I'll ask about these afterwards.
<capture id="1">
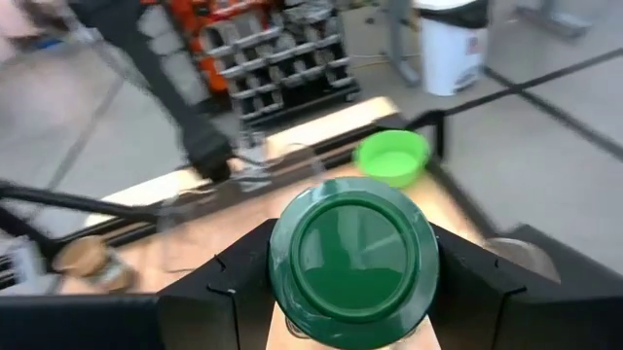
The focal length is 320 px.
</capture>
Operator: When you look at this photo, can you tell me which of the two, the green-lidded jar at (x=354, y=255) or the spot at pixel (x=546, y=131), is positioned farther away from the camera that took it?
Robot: the spot at pixel (x=546, y=131)
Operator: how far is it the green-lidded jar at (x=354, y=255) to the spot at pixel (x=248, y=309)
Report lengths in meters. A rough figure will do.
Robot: 0.03 meters
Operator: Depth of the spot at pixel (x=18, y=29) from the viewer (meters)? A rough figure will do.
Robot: 4.41 meters
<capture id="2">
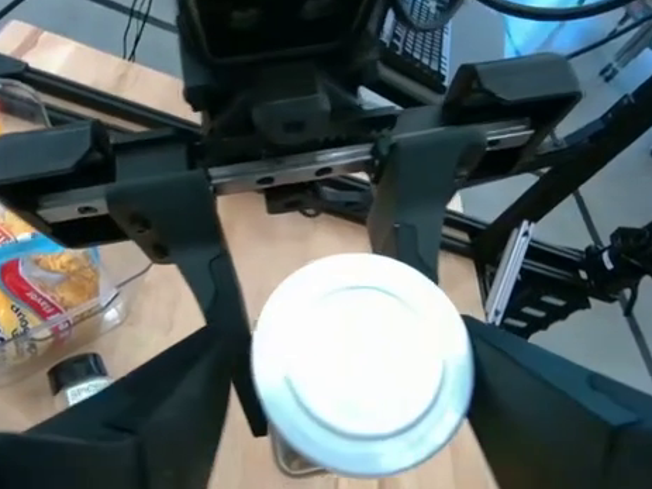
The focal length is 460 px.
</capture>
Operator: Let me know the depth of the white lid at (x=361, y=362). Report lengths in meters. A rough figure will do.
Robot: 0.09 meters
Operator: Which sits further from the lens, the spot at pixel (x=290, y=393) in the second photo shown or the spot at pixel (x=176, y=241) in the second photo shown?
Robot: the spot at pixel (x=176, y=241) in the second photo shown
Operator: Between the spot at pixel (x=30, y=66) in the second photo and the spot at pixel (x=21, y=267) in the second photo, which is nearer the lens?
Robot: the spot at pixel (x=21, y=267) in the second photo
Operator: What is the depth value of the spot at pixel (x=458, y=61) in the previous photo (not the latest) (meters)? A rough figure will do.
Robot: 1.98 meters
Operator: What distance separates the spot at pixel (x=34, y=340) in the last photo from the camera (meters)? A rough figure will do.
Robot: 0.33 meters
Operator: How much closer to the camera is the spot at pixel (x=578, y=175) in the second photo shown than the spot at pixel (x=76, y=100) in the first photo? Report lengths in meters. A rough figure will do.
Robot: 3.17 meters
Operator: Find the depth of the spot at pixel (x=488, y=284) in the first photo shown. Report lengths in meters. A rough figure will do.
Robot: 0.06 meters
